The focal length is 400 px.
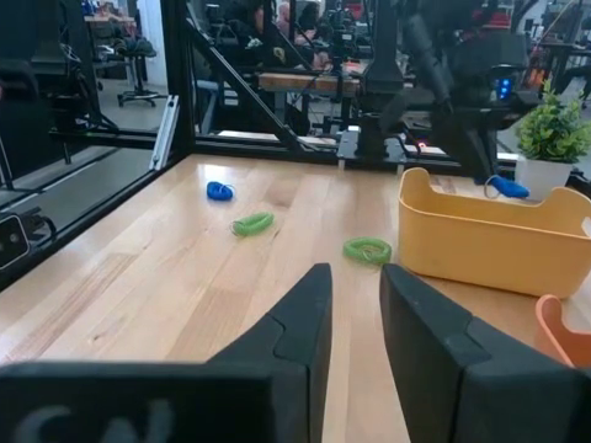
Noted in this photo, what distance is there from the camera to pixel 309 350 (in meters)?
0.063

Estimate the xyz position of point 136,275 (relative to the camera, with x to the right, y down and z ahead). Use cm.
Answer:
(-16.5, 5.6, 42.2)

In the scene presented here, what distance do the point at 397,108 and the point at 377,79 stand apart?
28.1 cm

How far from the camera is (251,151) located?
800 mm

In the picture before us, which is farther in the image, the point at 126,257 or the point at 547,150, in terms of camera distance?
the point at 547,150

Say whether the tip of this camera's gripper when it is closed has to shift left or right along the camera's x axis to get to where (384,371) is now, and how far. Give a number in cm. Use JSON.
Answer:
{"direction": "right", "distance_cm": 5.5}

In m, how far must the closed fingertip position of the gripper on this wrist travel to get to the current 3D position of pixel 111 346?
0.287

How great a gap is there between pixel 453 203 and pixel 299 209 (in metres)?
0.212

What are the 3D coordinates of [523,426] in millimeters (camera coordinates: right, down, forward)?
(26, 23, 44)

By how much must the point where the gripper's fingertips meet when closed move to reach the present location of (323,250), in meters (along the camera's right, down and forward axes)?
(0.018, 0.016, 0.367)

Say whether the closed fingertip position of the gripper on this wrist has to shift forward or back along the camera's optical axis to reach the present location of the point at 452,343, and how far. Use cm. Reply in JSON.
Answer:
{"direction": "back", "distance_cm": 4.5}

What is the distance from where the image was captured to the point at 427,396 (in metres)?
0.072

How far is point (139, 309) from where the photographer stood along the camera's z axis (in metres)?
0.371

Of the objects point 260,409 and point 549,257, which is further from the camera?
point 549,257

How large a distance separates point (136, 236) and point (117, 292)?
0.117 m

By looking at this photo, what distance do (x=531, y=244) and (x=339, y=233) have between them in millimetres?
224

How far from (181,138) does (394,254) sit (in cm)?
49.8

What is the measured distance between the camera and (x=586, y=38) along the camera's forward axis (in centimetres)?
359.0

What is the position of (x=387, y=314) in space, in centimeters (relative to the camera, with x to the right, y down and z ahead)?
(2.3, 2.3, 9.7)

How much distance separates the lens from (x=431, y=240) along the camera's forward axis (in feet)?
1.315

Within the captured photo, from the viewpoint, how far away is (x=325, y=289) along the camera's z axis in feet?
0.285

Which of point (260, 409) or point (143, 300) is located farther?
point (143, 300)

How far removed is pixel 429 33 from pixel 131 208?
443 mm

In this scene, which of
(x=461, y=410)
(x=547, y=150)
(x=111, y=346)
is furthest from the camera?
(x=547, y=150)

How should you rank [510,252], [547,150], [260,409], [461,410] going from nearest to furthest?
1. [260,409]
2. [461,410]
3. [510,252]
4. [547,150]

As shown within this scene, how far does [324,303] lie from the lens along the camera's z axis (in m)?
0.079

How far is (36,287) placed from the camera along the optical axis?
0.399 meters
